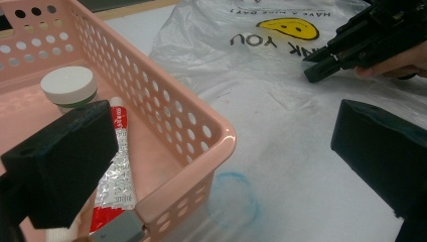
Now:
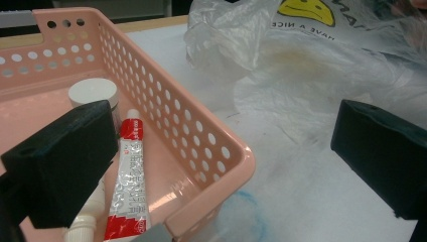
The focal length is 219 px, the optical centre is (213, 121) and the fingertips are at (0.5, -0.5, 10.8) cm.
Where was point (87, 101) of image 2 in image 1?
[61, 91]
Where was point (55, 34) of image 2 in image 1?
[26, 24]
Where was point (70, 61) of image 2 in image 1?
[48, 52]
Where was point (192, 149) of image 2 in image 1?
[176, 132]
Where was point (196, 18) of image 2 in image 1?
out of view
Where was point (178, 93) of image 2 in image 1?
[156, 75]
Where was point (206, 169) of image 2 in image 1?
[192, 152]
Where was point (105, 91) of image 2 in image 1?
[80, 79]
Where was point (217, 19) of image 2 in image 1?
out of view
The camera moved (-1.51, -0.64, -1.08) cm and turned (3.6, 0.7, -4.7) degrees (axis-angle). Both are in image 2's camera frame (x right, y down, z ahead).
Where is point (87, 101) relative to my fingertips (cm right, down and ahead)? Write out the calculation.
Match in image 1: (61, 91)
Lens distortion: small
With the camera's turn undone = (61, 91) rotated by (-3.6, -0.7, 4.7) degrees = (61, 92)
Disparity in x = 61 - 87 = -26 px
Pixels from centre = 61 - 213 = -152 px
Depth = (focal length × move right - pixels from centre × move ahead) / disparity = (219 × (-1.51) - (-152) × (-1.08)) / (-26) = (-330.69 - 164.16) / (-26) = -494.85 / (-26) = 19.0 cm
Right of the camera ≈ -11.1 cm
Down from the camera ≈ -1.7 cm
Offset = (right, down, depth) - fingertips = (-11.1, -1.7, 19.0) - (0.5, -0.5, 10.8) = (-11.6, -1.2, 8.2) cm
Between the fingers? no
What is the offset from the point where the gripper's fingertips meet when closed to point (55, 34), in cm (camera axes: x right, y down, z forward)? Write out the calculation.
Match in image 1: (26, 24)
Lens distortion: small
With the camera's turn undone = (26, 24) rotated by (-3.6, -0.7, 4.7) degrees = (34, 24)
Disparity in x = 34 - 55 = -21 px
Pixels from centre = 34 - 213 = -179 px
Depth = (focal length × move right - pixels from centre × move ahead) / disparity = (219 × (-1.51) - (-179) × (-1.08)) / (-21) = (-330.69 - 193.32) / (-21) = -524.01 / (-21) = 25.0 cm
Right of the camera ≈ -18.2 cm
Down from the camera ≈ -10.0 cm
Offset = (right, down, depth) - fingertips = (-18.2, -10.0, 25.0) - (0.5, -0.5, 10.8) = (-18.7, -9.5, 14.2) cm
Between the fingers? no
